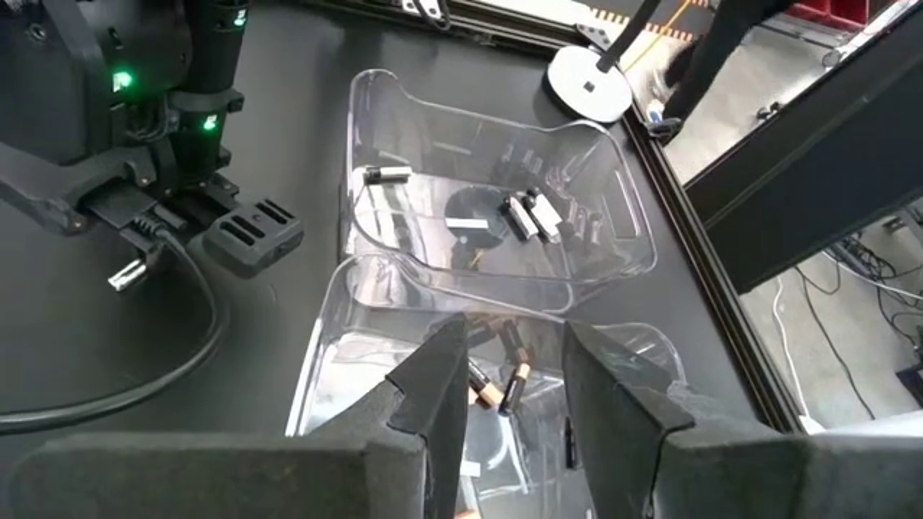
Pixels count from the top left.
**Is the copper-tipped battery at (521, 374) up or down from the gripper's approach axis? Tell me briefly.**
The gripper should go down.

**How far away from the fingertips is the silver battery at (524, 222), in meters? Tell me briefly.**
The fingertips are 0.370 m from the silver battery at (524, 222).

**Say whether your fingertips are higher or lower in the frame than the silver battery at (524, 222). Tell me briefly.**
The fingertips are lower in the frame.

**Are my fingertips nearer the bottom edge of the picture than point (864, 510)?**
No.

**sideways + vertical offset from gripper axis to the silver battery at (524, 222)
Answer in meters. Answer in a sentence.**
It's 0.044 m to the right and 0.072 m down in the gripper's frame.

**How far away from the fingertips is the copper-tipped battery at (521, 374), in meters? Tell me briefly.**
The fingertips are 0.281 m from the copper-tipped battery at (521, 374).

